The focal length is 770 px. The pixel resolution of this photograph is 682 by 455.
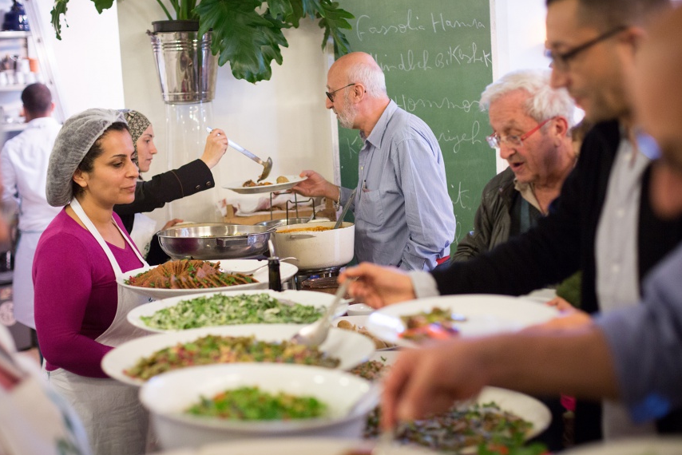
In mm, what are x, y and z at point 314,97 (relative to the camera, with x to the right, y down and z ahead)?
(-191, -927, 5493)

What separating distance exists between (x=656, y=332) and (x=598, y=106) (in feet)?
2.10

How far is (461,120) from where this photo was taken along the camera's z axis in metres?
5.22

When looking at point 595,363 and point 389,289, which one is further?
point 389,289

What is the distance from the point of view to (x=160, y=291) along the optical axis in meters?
2.50

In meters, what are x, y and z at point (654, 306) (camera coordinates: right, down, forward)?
(0.46, 0.12, 1.14)

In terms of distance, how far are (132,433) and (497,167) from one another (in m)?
3.28

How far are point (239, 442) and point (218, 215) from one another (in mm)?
4337

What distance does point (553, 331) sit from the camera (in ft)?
3.87

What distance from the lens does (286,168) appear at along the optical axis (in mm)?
5524

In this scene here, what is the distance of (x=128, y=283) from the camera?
2.65 meters

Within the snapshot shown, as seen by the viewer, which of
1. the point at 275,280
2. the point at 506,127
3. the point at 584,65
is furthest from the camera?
the point at 506,127

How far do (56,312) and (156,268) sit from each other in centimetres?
36

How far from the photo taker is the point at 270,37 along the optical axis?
16.0 feet

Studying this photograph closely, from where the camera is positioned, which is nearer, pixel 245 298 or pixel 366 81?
pixel 245 298

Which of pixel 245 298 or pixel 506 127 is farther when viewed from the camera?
pixel 506 127

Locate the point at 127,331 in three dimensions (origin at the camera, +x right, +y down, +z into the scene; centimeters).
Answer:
(-79, 39, 286)

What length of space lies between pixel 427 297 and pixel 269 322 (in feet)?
1.47

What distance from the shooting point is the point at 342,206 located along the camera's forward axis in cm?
494

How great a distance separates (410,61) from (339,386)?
13.7 feet

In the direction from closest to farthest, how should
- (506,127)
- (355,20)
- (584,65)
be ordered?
(584,65)
(506,127)
(355,20)

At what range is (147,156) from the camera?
15.3 ft

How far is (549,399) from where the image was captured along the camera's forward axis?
99.0 inches
